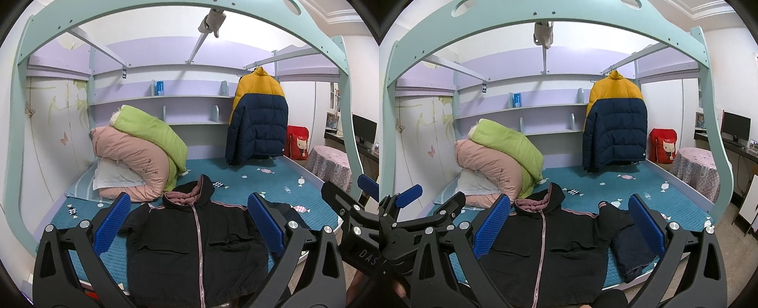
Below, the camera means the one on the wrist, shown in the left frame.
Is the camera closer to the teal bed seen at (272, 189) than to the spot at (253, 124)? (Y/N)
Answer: Y
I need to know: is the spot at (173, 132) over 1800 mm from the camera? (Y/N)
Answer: N
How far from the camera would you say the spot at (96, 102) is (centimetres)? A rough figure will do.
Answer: Approximately 110 cm.
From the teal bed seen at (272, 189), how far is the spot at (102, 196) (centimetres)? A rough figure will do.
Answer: approx 117 cm
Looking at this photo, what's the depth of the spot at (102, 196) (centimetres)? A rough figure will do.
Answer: I'd estimate 78 cm.
